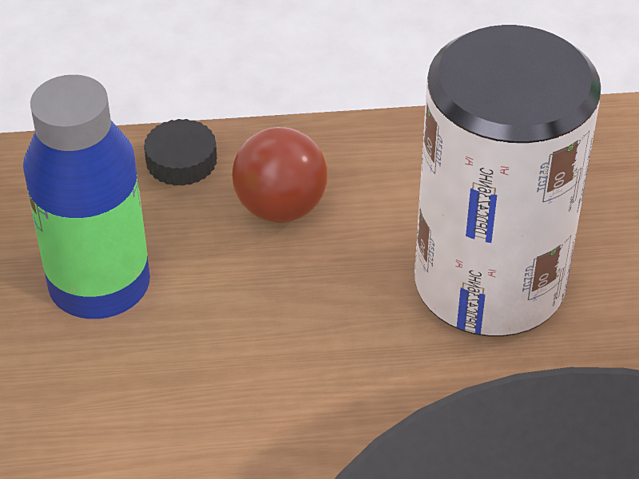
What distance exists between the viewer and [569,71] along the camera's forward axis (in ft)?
1.90

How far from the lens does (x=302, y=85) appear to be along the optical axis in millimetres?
1784

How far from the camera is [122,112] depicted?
69.05 inches

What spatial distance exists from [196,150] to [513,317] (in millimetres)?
173

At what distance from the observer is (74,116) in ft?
1.92

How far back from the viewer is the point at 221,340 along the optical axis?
64.8 cm

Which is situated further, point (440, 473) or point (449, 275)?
point (449, 275)

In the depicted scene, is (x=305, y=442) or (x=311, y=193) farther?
(x=311, y=193)

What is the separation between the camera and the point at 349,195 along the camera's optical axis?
705 mm

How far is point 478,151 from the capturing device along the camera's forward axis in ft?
1.86

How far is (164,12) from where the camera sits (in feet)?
6.15

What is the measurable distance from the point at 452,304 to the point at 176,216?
14.0cm

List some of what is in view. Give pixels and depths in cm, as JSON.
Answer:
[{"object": "can", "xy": [502, 176], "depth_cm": 57.4}, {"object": "ball", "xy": [279, 175], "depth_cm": 66.3}]

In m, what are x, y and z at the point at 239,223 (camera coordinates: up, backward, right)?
(0.007, -0.694, -0.037)

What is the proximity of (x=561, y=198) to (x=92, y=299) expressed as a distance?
0.664 feet

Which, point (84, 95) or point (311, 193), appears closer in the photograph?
point (84, 95)

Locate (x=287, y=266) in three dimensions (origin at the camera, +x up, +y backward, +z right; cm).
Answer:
(-1.2, -67.6, -1.4)

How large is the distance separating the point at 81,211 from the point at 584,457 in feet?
0.72
